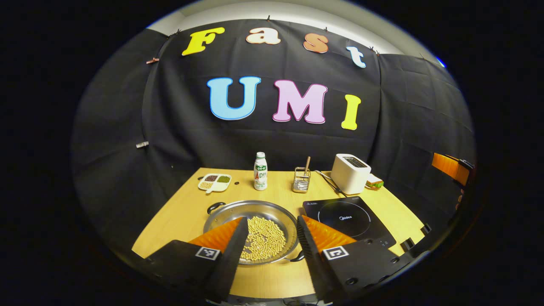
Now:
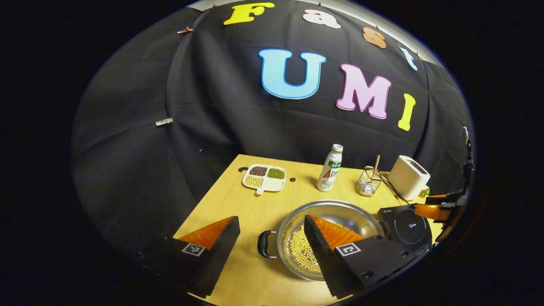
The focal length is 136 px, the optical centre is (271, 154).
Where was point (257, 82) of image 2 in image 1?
[207, 108]
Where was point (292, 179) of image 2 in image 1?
[236, 183]
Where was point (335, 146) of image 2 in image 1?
[258, 153]
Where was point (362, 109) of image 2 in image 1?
[298, 119]
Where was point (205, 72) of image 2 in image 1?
[170, 103]
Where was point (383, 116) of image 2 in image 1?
[321, 121]
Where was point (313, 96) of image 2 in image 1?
[251, 114]
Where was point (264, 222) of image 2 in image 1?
hidden
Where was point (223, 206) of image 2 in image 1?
[182, 205]
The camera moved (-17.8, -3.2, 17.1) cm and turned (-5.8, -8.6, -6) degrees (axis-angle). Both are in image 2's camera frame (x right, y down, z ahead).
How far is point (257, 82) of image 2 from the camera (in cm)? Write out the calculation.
Same point in image 1: (207, 108)
Lens distortion: too large to triangulate
Depth ≈ 56.6 cm
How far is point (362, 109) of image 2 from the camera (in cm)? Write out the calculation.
Same point in image 1: (298, 119)
Lens distortion: too large to triangulate
Depth ≈ 58.1 cm
